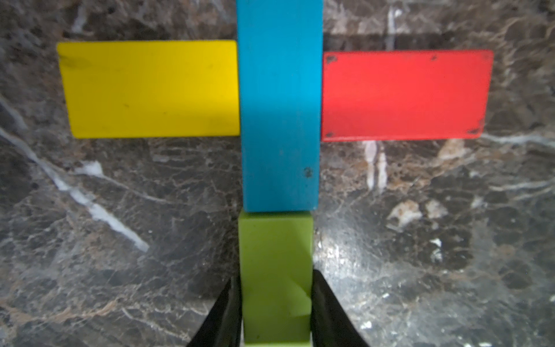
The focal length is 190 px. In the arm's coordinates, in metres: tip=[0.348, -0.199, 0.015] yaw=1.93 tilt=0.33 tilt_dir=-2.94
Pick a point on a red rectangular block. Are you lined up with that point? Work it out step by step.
Red rectangular block: at (402, 96)
Spot straight below the gripper: (272, 278)
Error right in the image: about 0.045 m
Error up in the image: about 0.077 m
Image right, in the arm's axes = (cos(yaw), sin(yaw)) = (cos(1.93), sin(1.93)) = (-0.352, 0.936)
Image up, in the arm's axes = (-sin(yaw), cos(yaw)) = (-0.936, -0.352)
Move = error right * image right + error up * image up = 0.045 * (-0.352, 0.936) + 0.077 * (-0.936, -0.352) = (-0.088, 0.015) m
Goal = tip + move = (0.348, -0.199) + (-0.088, 0.015) = (0.260, -0.184) m
Length of the move = sqrt((-0.088)^2 + 0.015^2) = 0.089 m
Lined up (within 0.02 m)? 0.089 >= 0.02, so no
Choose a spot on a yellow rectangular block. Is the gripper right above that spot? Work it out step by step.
Yellow rectangular block: at (150, 90)
Spot straight below the gripper: (272, 278)
Error right in the image: about -0.044 m
Error up in the image: about 0.079 m
Image right, in the arm's axes = (cos(yaw), sin(yaw)) = (cos(1.93), sin(1.93)) = (-0.352, 0.936)
Image up, in the arm's axes = (-sin(yaw), cos(yaw)) = (-0.936, -0.352)
Move = error right * image right + error up * image up = -0.044 * (-0.352, 0.936) + 0.079 * (-0.936, -0.352) = (-0.058, -0.069) m
Goal = tip + move = (0.348, -0.199) + (-0.058, -0.069) = (0.290, -0.268) m
Length of the move = sqrt((-0.058)^2 + (-0.069)^2) = 0.090 m
Lined up (within 0.02 m)? 0.090 >= 0.02, so no
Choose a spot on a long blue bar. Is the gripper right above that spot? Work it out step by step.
Long blue bar: at (279, 105)
Spot straight below the gripper: (272, 278)
Error right in the image: about 0.001 m
Error up in the image: about 0.074 m
Image right, in the arm's axes = (cos(yaw), sin(yaw)) = (cos(1.93), sin(1.93)) = (-0.352, 0.936)
Image up, in the arm's axes = (-sin(yaw), cos(yaw)) = (-0.936, -0.352)
Move = error right * image right + error up * image up = 0.001 * (-0.352, 0.936) + 0.074 * (-0.936, -0.352) = (-0.070, -0.025) m
Goal = tip + move = (0.348, -0.199) + (-0.070, -0.025) = (0.278, -0.224) m
Length of the move = sqrt((-0.070)^2 + (-0.025)^2) = 0.074 m
Lined up (within 0.02 m)? 0.074 >= 0.02, so no
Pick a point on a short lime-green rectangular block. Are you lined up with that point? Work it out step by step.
Short lime-green rectangular block: at (275, 264)
Spot straight below the gripper: (272, 278)
Error right in the image: about 0.000 m
Error up in the image: about 0.016 m
Image right, in the arm's axes = (cos(yaw), sin(yaw)) = (cos(1.93), sin(1.93)) = (-0.352, 0.936)
Image up, in the arm's axes = (-sin(yaw), cos(yaw)) = (-0.936, -0.352)
Move = error right * image right + error up * image up = 0.000 * (-0.352, 0.936) + 0.016 * (-0.936, -0.352) = (-0.015, -0.006) m
Goal = tip + move = (0.348, -0.199) + (-0.015, -0.006) = (0.333, -0.205) m
Length of the move = sqrt((-0.015)^2 + (-0.006)^2) = 0.016 m
Lined up (within 0.02 m)? 0.016 < 0.02, so yes
